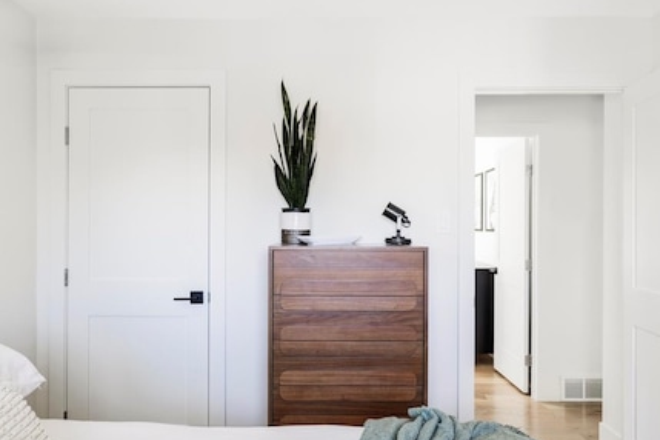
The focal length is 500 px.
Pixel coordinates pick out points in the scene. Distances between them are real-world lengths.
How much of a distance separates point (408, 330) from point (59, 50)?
2.34 metres

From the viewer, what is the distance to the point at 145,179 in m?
2.73

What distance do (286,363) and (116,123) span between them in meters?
1.57

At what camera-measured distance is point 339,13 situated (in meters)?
2.65

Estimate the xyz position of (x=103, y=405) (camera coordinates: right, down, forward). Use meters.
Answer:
(-1.21, 0.99, 2.71)

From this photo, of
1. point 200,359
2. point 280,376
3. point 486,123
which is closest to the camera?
point 280,376

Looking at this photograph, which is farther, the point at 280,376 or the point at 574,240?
the point at 574,240

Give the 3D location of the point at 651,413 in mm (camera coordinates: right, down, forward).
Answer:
(1494, 897, 2276)

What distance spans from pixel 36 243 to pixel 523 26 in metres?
2.82

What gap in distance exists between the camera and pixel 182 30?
8.98ft

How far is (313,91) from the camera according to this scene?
271cm

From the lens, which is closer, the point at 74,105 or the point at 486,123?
the point at 74,105

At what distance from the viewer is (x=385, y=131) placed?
2.68m

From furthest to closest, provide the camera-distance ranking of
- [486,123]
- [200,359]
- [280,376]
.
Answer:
[486,123] → [200,359] → [280,376]

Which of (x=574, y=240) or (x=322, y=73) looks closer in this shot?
(x=322, y=73)

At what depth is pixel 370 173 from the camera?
8.82 feet

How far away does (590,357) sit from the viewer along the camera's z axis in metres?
3.64

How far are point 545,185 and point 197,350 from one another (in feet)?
8.72

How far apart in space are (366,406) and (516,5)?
2074 millimetres

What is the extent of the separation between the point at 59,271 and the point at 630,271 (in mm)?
2938

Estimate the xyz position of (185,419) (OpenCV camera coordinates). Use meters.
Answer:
(-0.77, 1.07, 2.69)

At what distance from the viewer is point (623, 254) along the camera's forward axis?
2490 mm

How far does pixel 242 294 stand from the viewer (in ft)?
8.87
